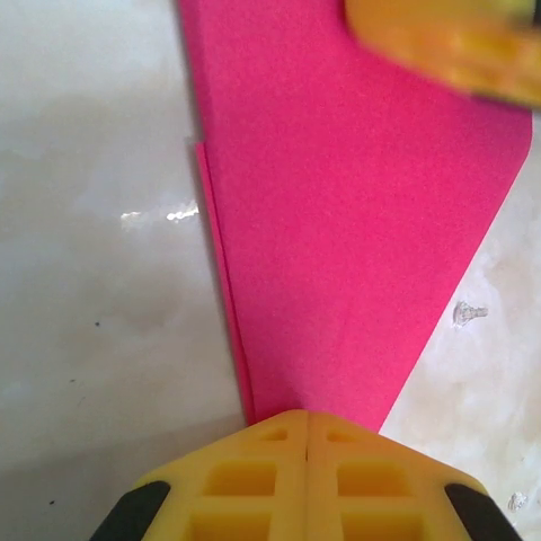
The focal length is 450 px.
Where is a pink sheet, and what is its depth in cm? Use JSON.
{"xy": [357, 179], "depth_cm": 9.4}
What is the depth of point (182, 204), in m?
0.077
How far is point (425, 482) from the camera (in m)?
0.064
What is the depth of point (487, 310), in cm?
12.4
